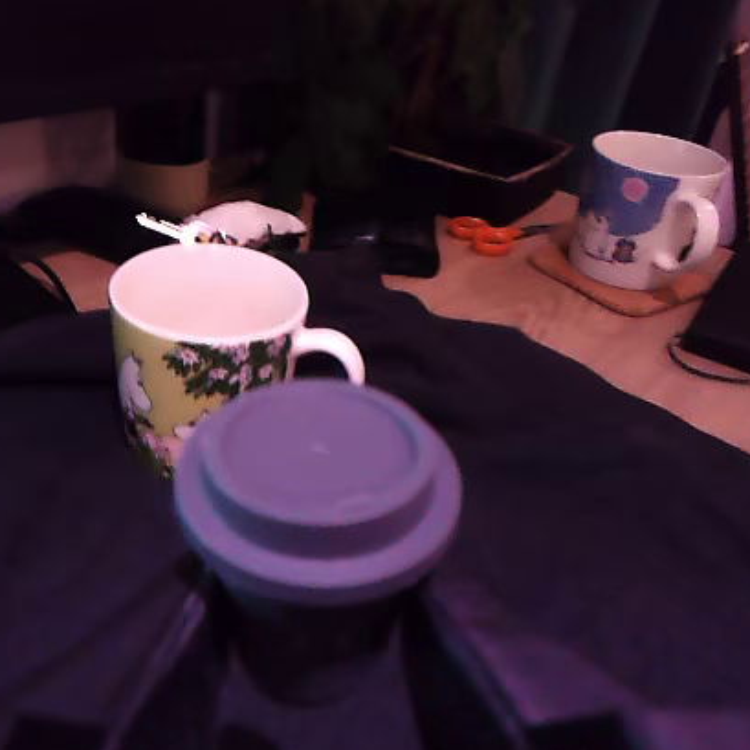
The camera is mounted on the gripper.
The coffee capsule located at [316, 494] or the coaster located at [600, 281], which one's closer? the coffee capsule
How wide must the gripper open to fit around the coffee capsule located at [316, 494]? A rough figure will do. about 3 cm
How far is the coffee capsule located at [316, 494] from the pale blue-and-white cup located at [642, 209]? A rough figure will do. about 48 cm
